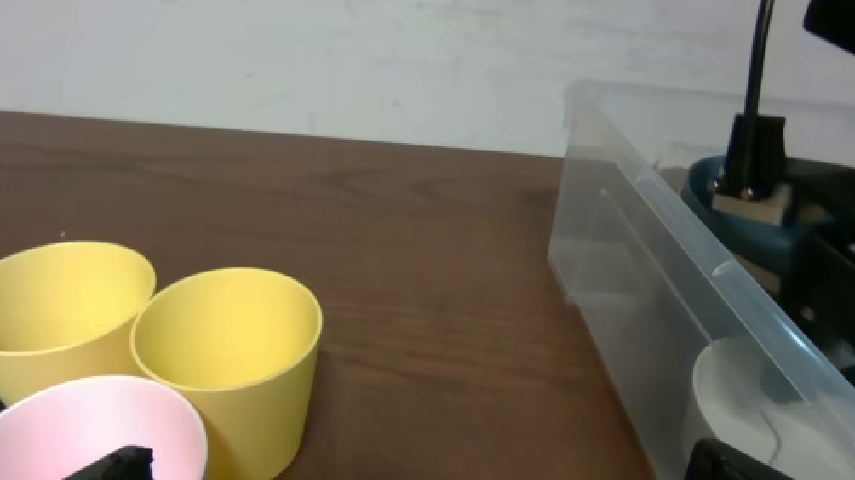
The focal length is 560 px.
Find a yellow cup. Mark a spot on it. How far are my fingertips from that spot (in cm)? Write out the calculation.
Where the fingertips would meet: at (404, 472), depth ≈ 9.5 cm
Yellow cup: at (229, 327), depth ≈ 27.4 cm
Forward = object depth - fingertip depth = 27.4 - 9.5 = 17.9 cm
Right of the fingertips ≈ -8.9 cm
Down from the fingertips ≈ -0.9 cm
Straight-line distance = sqrt(forward^2 + right^2 + down^2) = sqrt(17.9^2 + (-8.9)^2 + (-0.9)^2) = 20.0 cm
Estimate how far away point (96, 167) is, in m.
0.50
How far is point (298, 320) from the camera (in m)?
0.26
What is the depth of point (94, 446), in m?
0.21
